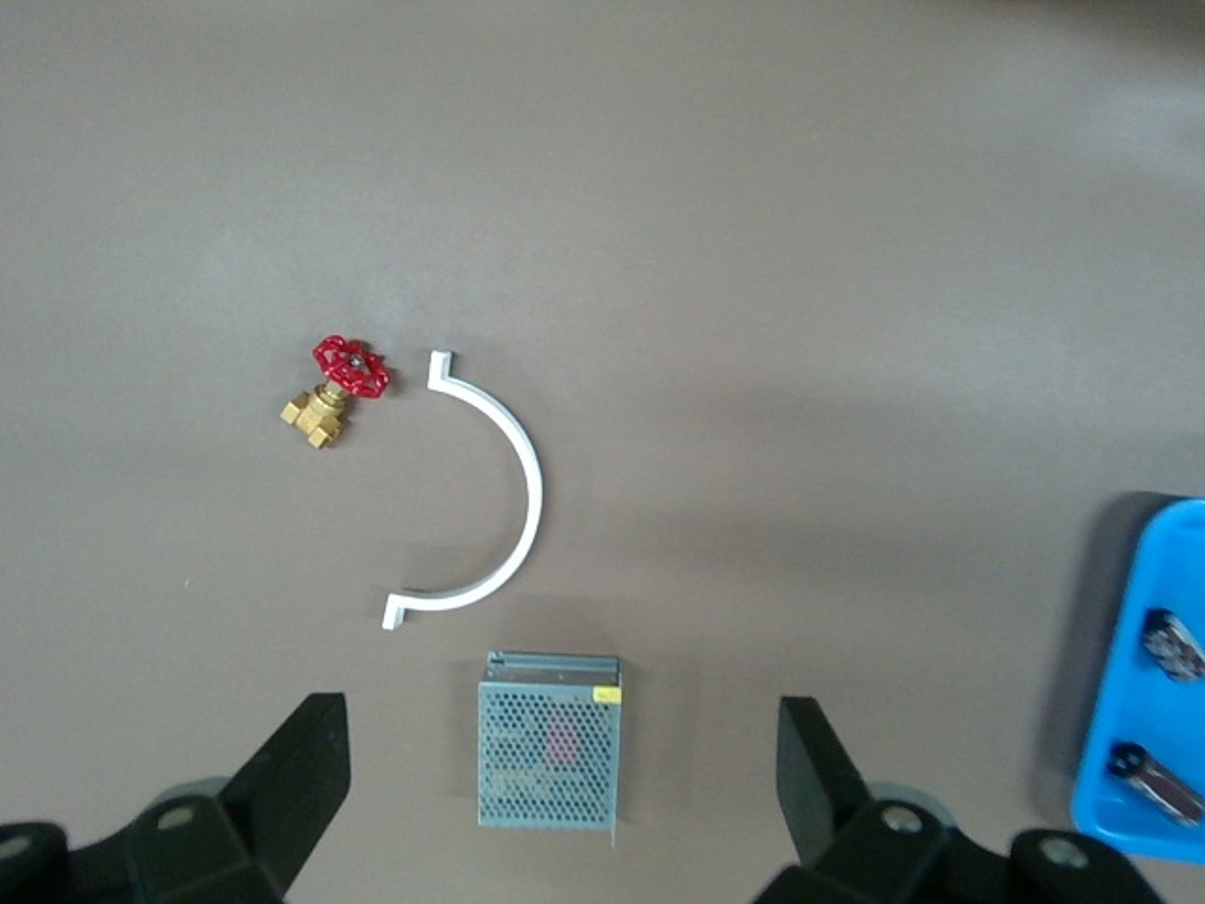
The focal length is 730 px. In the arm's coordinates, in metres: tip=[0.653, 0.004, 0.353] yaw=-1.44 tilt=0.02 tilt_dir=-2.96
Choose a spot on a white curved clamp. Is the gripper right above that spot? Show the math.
White curved clamp: at (441, 381)
Spot straight below the gripper: (594, 493)
Offset right in the picture: about -0.099 m
Offset up in the picture: about 0.082 m
Picture right, in the arm's axes = (cos(yaw), sin(yaw)) = (cos(-1.44), sin(-1.44)) = (0.130, -0.991)
Picture up, in the arm's axes = (-sin(yaw), cos(yaw)) = (0.991, 0.130)
Move = offset right * picture right + offset up * picture up = -0.099 * (0.130, -0.991) + 0.082 * (0.991, 0.130) = (0.068, 0.109) m
New position = tip + move = (0.653, 0.004) + (0.068, 0.109) = (0.721, 0.113) m
Distance to move = sqrt(0.068^2 + 0.109^2) = 0.128 m
Lined up (within 0.02 m)? 0.128 >= 0.02, so no
